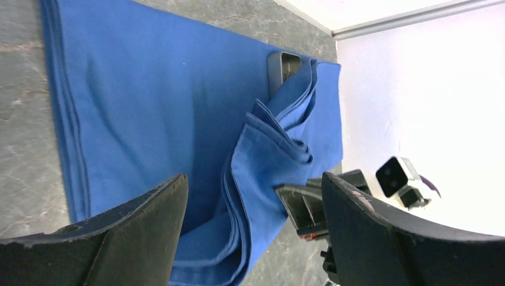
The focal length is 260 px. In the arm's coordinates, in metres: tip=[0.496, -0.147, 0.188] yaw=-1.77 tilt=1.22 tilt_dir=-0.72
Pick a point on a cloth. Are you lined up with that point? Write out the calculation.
Cloth: at (165, 111)
Spot straight below the gripper: (112, 170)
Gap right in the picture ≈ 0.058 m
Gap up in the picture ≈ 0.066 m
Picture right, in the arm's axes = (cos(yaw), sin(yaw)) = (cos(-1.77), sin(-1.77)) = (-0.198, -0.980)
Picture up, in the arm's axes = (-sin(yaw), cos(yaw)) = (0.980, -0.198)
Move = gap right · picture right + gap up · picture up = 0.058 · (-0.198, -0.980) + 0.066 · (0.980, -0.198) = (0.053, -0.070) m
Goal = tip + move = (0.496, -0.147) + (0.053, -0.070) = (0.549, -0.217) m
Length of the move = √(0.053² + (-0.070)²) = 0.088 m
Lined up (within 0.02 m)? 0.088 ≥ 0.02, so no
